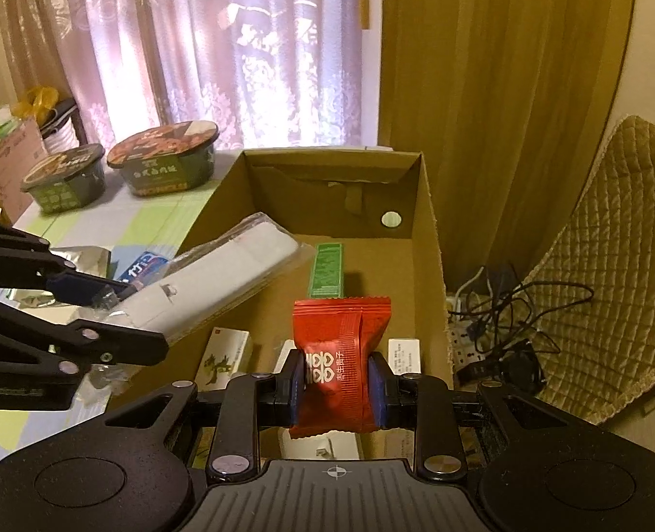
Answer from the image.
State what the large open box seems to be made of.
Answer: Brown cardboard
Tell which is farther away: pixel column 317, row 64 or pixel column 483, row 52. Reply in plain English.
Answer: Of pixel column 317, row 64 and pixel column 483, row 52, the more distant from the viewpoint is pixel column 317, row 64.
The small red foil snack packet at column 339, row 354 or the green rectangular carton at column 327, row 269, farther from camera? Reply in plain English.
Answer: Between the small red foil snack packet at column 339, row 354 and the green rectangular carton at column 327, row 269, the one lying at greater depth is the green rectangular carton.
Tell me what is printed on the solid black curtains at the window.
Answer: The curtains at the window aren't solid black; they are sheer and pale pinkish-purple with a floral pattern.
Check: pixel column 636, row 306 nearer than 24 centimeters to camera?
Answer: No
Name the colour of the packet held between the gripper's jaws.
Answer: The packet between the jaws is red.
Depth check: is pixel column 537, row 100 in front of the silver foil pouch at column 82, row 260 from the camera's point of view?
Answer: No
